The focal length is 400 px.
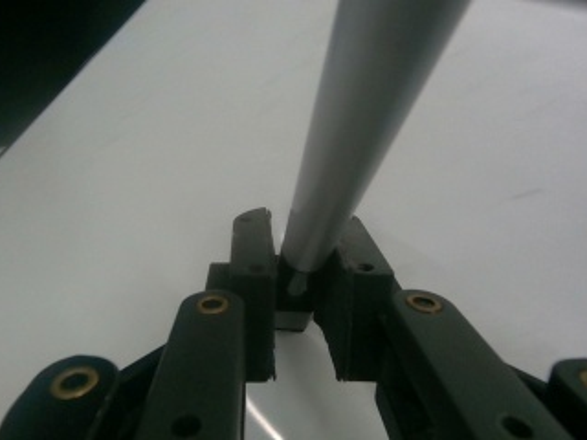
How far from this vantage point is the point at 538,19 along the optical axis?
0.134 m

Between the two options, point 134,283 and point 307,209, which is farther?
point 134,283

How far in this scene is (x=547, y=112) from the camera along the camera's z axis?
12.1 centimetres

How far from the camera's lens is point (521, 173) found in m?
0.117

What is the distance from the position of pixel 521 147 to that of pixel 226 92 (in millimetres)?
110

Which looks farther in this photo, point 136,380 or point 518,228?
point 518,228

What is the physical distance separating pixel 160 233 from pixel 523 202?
11.8 cm

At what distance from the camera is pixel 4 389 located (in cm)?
14.0

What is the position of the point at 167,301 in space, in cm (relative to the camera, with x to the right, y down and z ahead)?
(-4.4, 2.8, 13.5)

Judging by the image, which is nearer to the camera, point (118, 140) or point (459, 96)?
point (459, 96)

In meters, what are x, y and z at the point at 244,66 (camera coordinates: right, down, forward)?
(-0.021, -0.066, 0.170)

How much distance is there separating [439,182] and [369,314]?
6.2 centimetres

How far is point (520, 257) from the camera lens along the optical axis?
10.8 cm

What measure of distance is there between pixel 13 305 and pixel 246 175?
0.370 ft

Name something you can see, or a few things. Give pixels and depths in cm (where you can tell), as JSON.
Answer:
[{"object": "faint dark stroke", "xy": [527, 195], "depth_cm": 11.4}, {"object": "grey marker", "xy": [356, 118]}]

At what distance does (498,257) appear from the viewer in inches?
4.33

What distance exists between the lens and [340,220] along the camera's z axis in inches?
2.82

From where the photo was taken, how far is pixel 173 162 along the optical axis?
0.161 m
